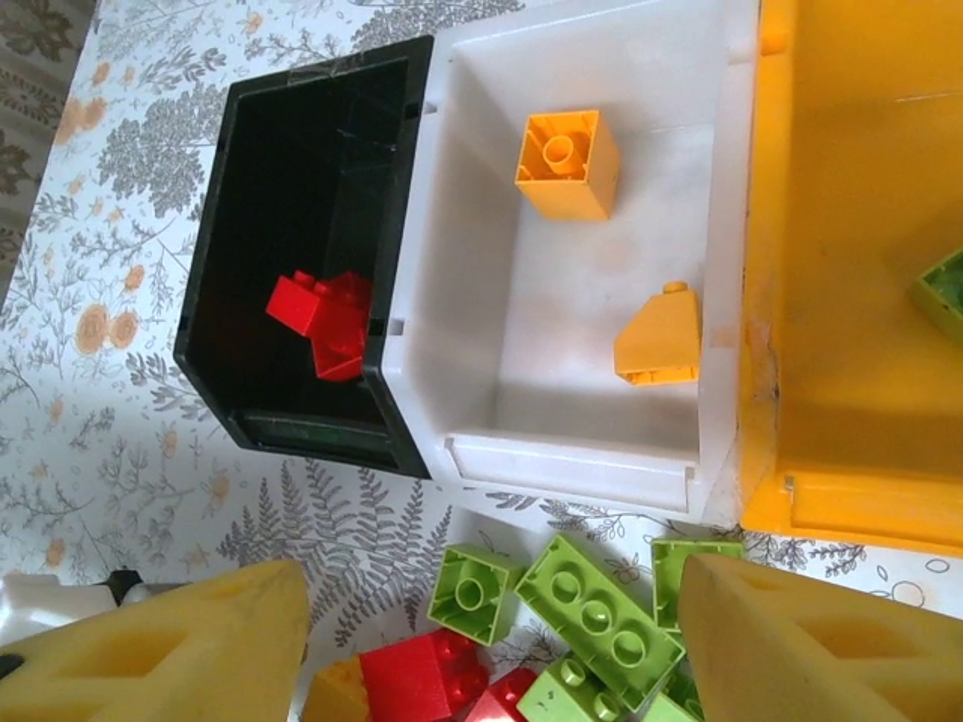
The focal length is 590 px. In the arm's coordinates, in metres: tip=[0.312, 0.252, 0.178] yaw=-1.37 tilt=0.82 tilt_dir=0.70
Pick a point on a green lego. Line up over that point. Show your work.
Green lego: at (566, 587)
Going straight down, the gripper lands at: (665, 543)
Gap right in the picture ≈ -0.044 m
Gap up in the picture ≈ -0.017 m
Picture right, in the arm's axes = (cos(yaw), sin(yaw)) = (cos(-1.37), sin(-1.37)) = (0.199, -0.980)
Picture up, in the arm's axes = (-sin(yaw), cos(yaw)) = (0.980, 0.199)
Move = gap right × picture right + gap up × picture up = -0.044 × (0.199, -0.980) + (-0.017) × (0.980, 0.199) = (-0.025, 0.040) m
Target = tip + move = (0.312, 0.252) + (-0.025, 0.040) = (0.287, 0.292) m
Length of the move = √((-0.025)² + 0.040²) = 0.047 m
Lined up before the move (within 0.02 m)? 0.047 ≥ 0.02, so no
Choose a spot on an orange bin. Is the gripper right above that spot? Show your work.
Orange bin: at (850, 382)
Going straight down, the gripper lands at: (665, 543)
Gap right in the picture ≈ 0.068 m
Gap up in the picture ≈ 0.055 m
Picture right, in the arm's axes = (cos(yaw), sin(yaw)) = (cos(-1.37), sin(-1.37)) = (0.199, -0.980)
Picture up, in the arm's axes = (-sin(yaw), cos(yaw)) = (0.980, 0.199)
Move = gap right × picture right + gap up × picture up = 0.068 × (0.199, -0.980) + 0.055 × (0.980, 0.199) = (0.067, -0.056) m
Target = tip + move = (0.312, 0.252) + (0.067, -0.056) = (0.379, 0.196) m
Length of the move = √(0.067² + (-0.056)²) = 0.087 m
Lined up (within 0.02 m)? 0.087 ≥ 0.02, so no
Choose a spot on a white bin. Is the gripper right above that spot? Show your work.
White bin: at (513, 301)
Going straight down, the gripper lands at: (665, 543)
Gap right in the picture ≈ -0.064 m
Gap up in the picture ≈ 0.110 m
Picture right, in the arm's axes = (cos(yaw), sin(yaw)) = (cos(-1.37), sin(-1.37)) = (0.199, -0.980)
Picture up, in the arm's axes = (-sin(yaw), cos(yaw)) = (0.980, 0.199)
Move = gap right × picture right + gap up × picture up = -0.064 × (0.199, -0.980) + 0.110 × (0.980, 0.199) = (0.095, 0.085) m
Target = tip + move = (0.312, 0.252) + (0.095, 0.085) = (0.407, 0.337) m
Length of the move = √(0.095² + 0.085²) = 0.127 m
Lined up (within 0.02 m)? 0.127 ≥ 0.02, so no
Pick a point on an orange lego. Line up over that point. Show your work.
Orange lego: at (566, 173)
Going straight down, the gripper lands at: (665, 543)
Gap right in the picture ≈ -0.024 m
Gap up in the picture ≈ 0.149 m
Picture right, in the arm's axes = (cos(yaw), sin(yaw)) = (cos(-1.37), sin(-1.37)) = (0.199, -0.980)
Picture up, in the arm's axes = (-sin(yaw), cos(yaw)) = (0.980, 0.199)
Move = gap right × picture right + gap up × picture up = -0.024 × (0.199, -0.980) + 0.149 × (0.980, 0.199) = (0.141, 0.053) m
Target = tip + move = (0.312, 0.252) + (0.141, 0.053) = (0.453, 0.305) m
Length of the move = √(0.141² + 0.053²) = 0.151 m
Lined up before the move (within 0.02 m)? 0.151 ≥ 0.02, so no
